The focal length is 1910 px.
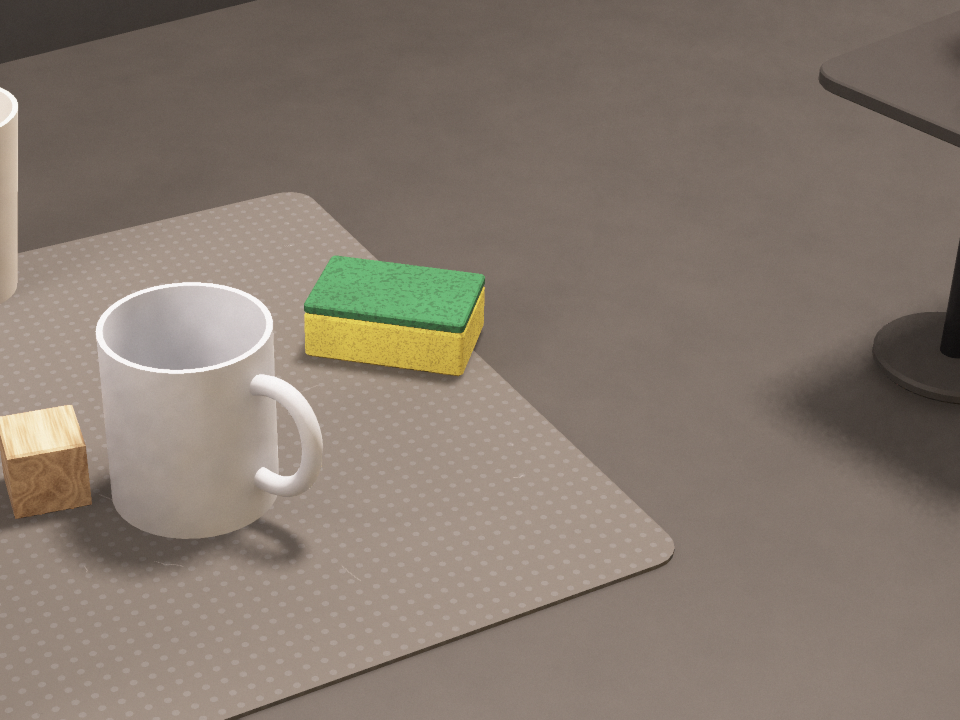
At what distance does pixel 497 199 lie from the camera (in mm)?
1237

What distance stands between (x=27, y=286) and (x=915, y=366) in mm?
514

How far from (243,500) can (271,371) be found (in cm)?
6.5

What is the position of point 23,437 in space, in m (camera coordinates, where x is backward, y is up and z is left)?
(-0.927, -0.038, 0.222)

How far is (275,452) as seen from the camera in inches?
37.04

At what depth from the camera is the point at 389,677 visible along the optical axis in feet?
2.777

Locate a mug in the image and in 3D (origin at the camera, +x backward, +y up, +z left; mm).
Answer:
(197,420), at (-888, -28, 131)

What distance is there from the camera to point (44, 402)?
1.020 meters

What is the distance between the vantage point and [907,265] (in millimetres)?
1175

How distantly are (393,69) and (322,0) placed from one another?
0.146 metres

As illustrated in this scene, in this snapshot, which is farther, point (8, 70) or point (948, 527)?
point (8, 70)

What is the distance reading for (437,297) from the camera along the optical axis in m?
1.056

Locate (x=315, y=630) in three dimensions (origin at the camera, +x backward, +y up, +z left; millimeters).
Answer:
(-868, -123, 75)

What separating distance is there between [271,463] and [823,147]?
1.786 ft

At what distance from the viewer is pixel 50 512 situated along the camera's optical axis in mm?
938

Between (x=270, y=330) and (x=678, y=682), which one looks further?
(x=270, y=330)

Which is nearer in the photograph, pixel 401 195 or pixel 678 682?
pixel 678 682

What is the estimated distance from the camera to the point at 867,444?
1.010 metres
